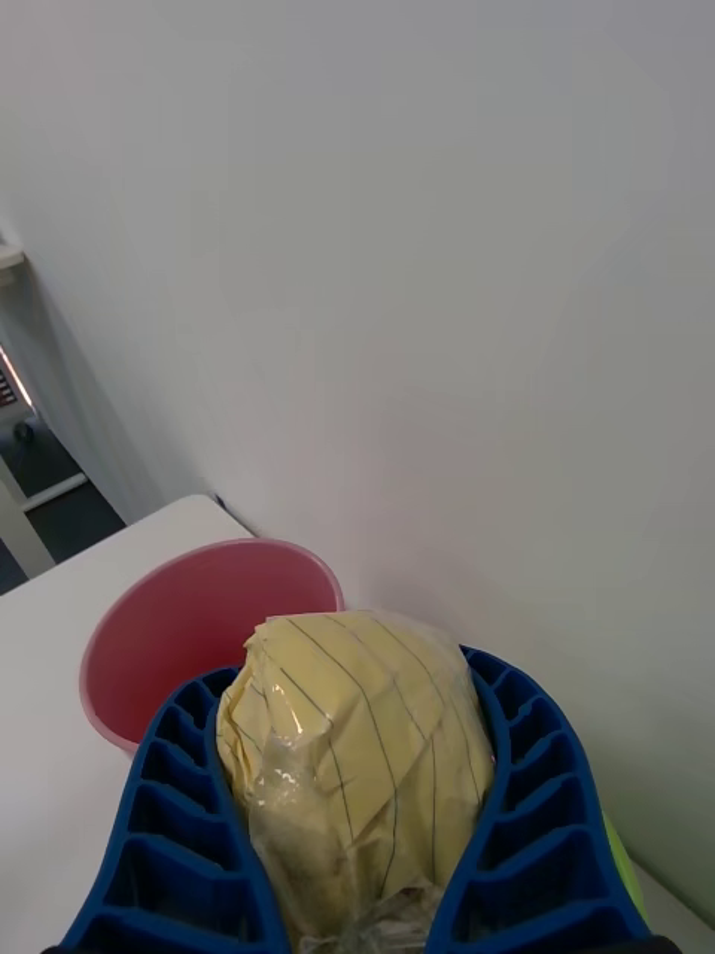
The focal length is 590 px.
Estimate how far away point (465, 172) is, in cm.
27.1
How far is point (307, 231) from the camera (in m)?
0.394
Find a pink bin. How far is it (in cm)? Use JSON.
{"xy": [179, 643], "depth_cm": 44.7}
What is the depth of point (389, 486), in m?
0.469
